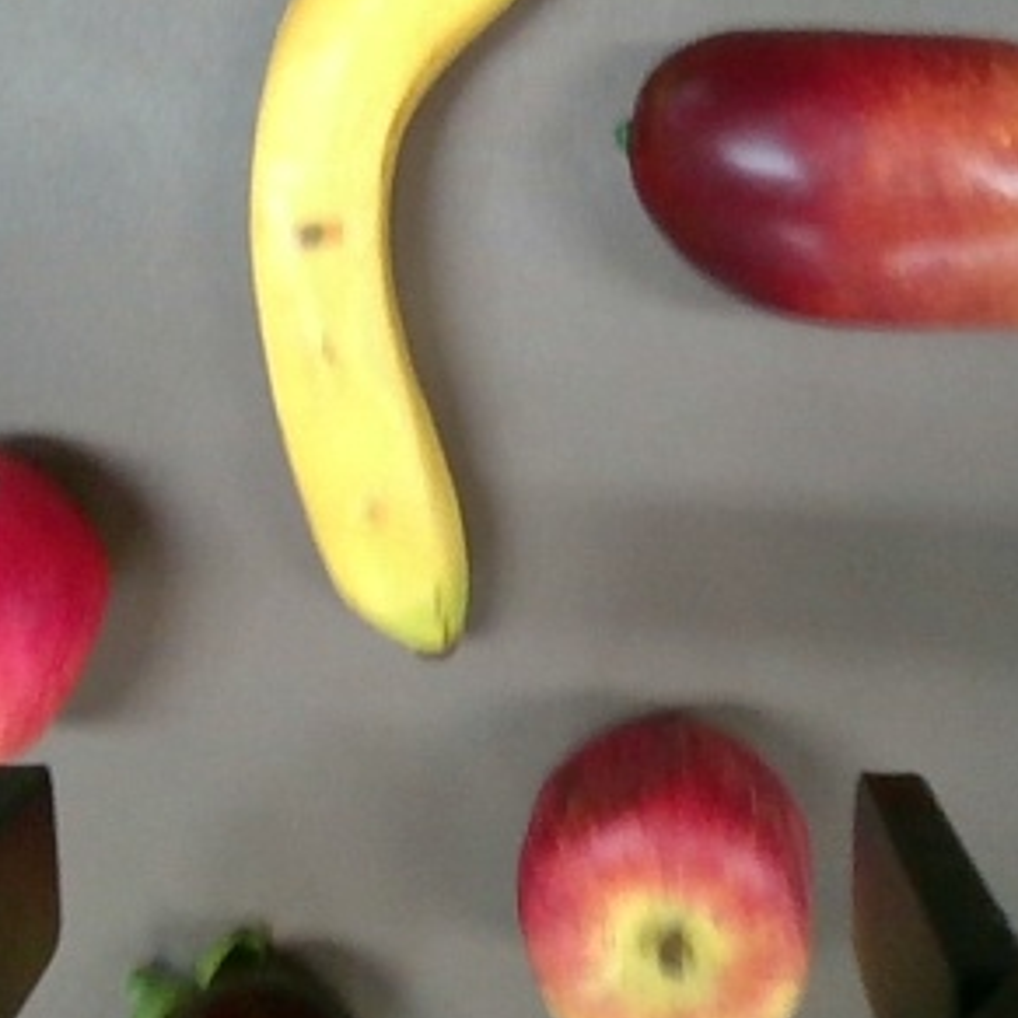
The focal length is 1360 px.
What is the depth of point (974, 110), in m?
0.271
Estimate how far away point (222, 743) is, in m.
0.364
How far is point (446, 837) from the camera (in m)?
0.359
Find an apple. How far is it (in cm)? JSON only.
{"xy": [662, 851], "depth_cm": 29.0}
